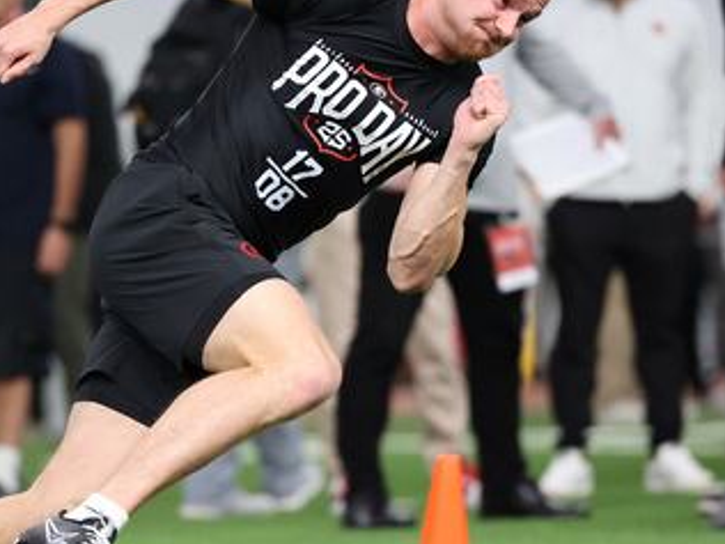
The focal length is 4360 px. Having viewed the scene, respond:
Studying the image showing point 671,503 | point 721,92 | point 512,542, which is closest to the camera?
point 512,542

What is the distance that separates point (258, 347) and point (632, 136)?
29.3ft

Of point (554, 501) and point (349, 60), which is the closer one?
point (349, 60)

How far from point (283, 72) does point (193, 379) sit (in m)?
0.68

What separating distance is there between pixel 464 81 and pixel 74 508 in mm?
1581

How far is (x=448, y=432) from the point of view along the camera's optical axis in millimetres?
17294

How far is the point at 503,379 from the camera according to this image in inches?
591

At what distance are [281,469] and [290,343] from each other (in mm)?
8680

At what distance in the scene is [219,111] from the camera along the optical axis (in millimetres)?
9265

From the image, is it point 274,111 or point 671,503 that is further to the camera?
point 671,503

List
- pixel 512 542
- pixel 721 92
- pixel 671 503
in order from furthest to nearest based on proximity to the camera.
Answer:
pixel 721 92
pixel 671 503
pixel 512 542

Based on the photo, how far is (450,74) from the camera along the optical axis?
30.6ft

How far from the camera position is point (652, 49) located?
58.3 ft

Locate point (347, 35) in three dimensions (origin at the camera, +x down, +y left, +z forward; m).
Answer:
(-0.50, 0.03, 9.24)

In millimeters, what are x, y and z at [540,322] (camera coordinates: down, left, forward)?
(362, -1275, 31315)

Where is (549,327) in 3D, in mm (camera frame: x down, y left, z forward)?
(396, -1345, 31415)

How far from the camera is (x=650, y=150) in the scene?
1733 cm

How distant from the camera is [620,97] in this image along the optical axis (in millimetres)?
17686

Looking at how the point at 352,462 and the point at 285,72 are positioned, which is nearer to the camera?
the point at 285,72

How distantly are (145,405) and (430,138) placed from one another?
83 centimetres

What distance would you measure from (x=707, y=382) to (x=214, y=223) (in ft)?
70.7

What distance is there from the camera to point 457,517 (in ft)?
37.3

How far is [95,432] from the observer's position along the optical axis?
904 cm
